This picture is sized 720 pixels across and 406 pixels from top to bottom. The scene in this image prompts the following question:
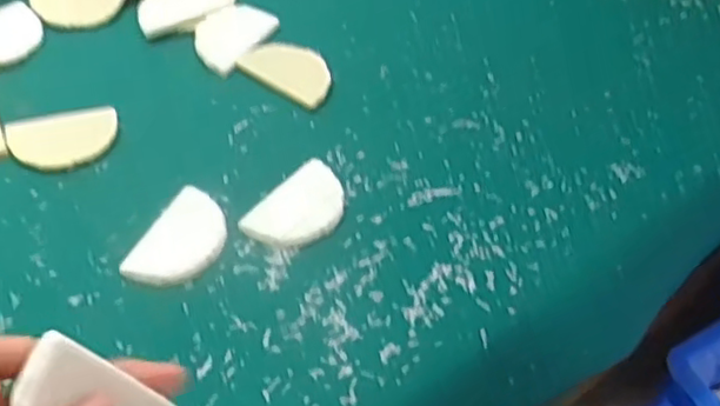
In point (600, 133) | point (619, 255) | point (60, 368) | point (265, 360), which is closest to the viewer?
point (60, 368)

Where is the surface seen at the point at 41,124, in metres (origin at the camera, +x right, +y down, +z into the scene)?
(-0.208, -0.052, 0.494)

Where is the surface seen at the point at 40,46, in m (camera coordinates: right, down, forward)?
(-0.226, -0.111, 0.535)

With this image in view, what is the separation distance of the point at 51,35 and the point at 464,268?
1.114ft

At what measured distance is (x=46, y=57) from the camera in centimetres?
53.2

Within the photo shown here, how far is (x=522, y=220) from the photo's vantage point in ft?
1.537

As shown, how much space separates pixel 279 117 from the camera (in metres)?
0.516

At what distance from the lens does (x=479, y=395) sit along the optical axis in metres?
0.414

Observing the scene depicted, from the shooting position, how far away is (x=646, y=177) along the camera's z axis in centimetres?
48.9

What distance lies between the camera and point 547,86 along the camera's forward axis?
0.545 metres

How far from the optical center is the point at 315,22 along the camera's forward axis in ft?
1.883

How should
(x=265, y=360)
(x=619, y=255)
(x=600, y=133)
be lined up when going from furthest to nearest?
(x=600, y=133)
(x=619, y=255)
(x=265, y=360)

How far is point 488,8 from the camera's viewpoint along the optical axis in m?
0.594

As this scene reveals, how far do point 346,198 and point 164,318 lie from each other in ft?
0.434

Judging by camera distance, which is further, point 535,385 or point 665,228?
point 665,228

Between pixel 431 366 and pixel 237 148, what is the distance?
0.194m

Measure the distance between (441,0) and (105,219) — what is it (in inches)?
12.32

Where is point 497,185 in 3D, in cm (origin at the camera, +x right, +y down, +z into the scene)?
(8.8, -1.1, 48.7)

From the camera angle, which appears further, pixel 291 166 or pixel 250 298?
pixel 291 166

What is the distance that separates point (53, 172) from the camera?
0.474 meters

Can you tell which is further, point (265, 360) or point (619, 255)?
point (619, 255)

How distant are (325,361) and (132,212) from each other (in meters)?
0.153

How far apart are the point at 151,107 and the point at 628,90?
337 millimetres
